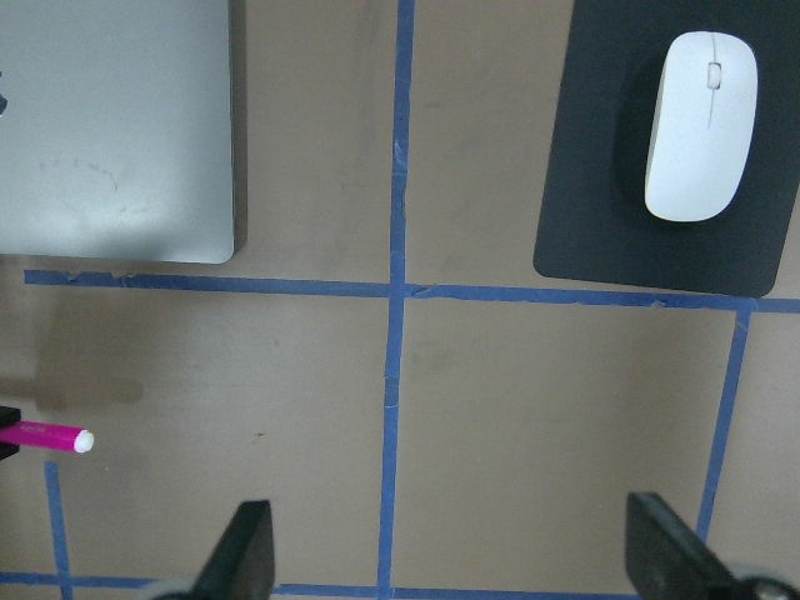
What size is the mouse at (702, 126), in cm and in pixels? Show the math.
Real span ≈ 11.1 cm
Endpoints: (687, 222), (718, 33)
Span in pixels = √((718 − 687)² + (222 − 33)²) = 192 px
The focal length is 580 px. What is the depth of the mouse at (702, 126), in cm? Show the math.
Depth = focal length × real span / span in pixels = 580 × 11.1 / 192 = 33.5 cm
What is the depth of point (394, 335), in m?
0.400
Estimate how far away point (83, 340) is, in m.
0.400
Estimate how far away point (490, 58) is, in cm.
35.7
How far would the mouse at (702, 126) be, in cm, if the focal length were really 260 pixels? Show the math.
Depth = focal length × real span / span in pixels = 260 × 11.1 / 192 = 15.0 cm
